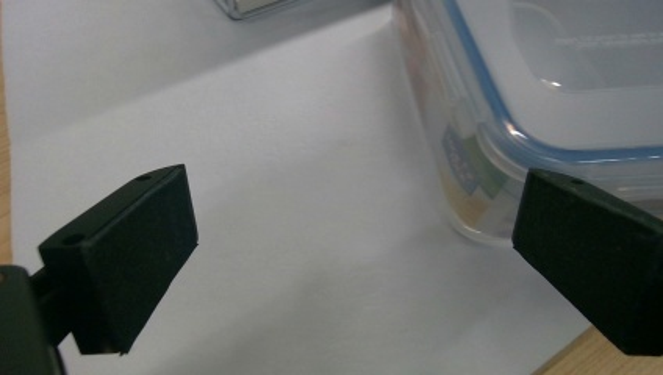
Where in the image do you see a large box, and how far from the camera (in mm)? Write "absent" for anything that's not in the picture.
=> 540,86, 206 mm
